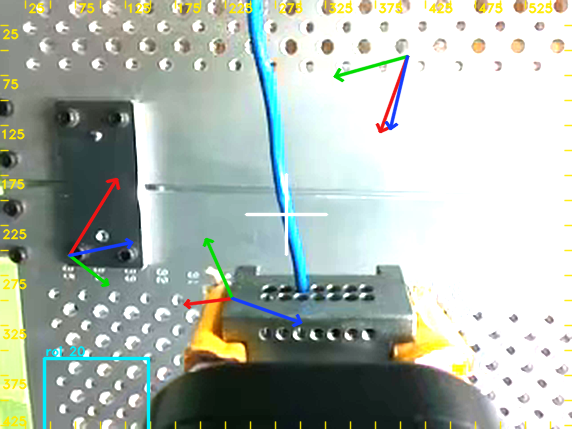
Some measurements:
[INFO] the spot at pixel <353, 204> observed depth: 30.9 centimeters.
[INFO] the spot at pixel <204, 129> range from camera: 31.3 centimeters.
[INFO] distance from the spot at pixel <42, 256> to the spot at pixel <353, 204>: 19.6 centimeters.
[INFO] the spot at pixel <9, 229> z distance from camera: 34.3 centimeters.
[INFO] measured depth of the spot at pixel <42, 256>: 34.3 centimeters.
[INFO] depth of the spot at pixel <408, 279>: 31.2 centimeters.
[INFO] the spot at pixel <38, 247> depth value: 34.2 centimeters.
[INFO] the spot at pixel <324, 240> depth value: 31.5 centimeters.
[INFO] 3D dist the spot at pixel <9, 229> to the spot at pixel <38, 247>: 2.1 centimeters.
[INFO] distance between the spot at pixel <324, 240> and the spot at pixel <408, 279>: 5.4 centimeters.
